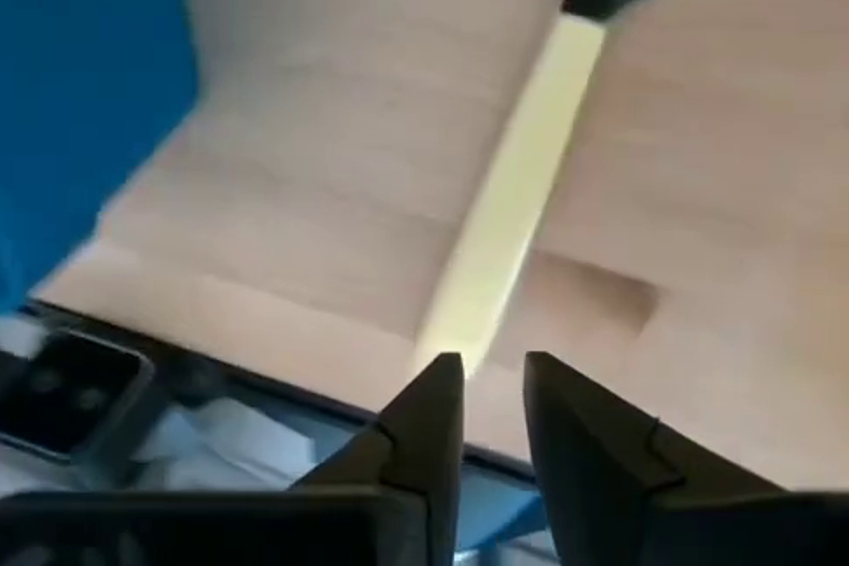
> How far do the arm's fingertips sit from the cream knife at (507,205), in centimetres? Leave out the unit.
3.7
